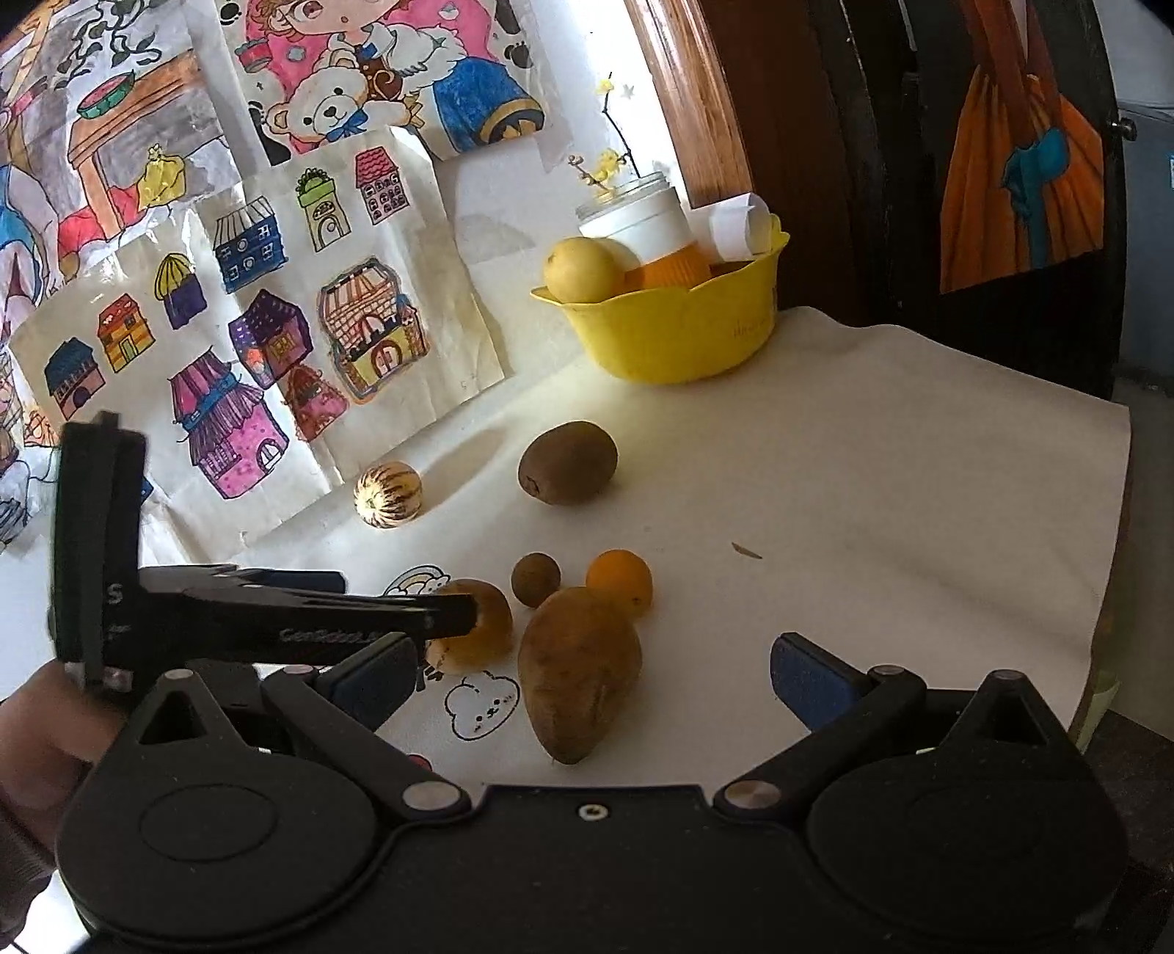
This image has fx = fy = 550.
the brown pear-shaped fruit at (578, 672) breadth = 4.9cm
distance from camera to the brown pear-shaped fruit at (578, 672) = 20.8cm
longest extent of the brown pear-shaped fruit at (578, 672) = 7.1cm
